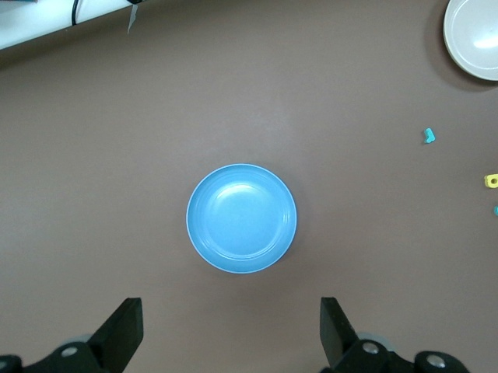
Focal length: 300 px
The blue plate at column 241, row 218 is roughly 0.198 m across.
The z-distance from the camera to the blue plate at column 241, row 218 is 0.557 m.
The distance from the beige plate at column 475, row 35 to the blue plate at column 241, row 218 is 0.542 m.
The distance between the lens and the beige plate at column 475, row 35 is 0.546 m.
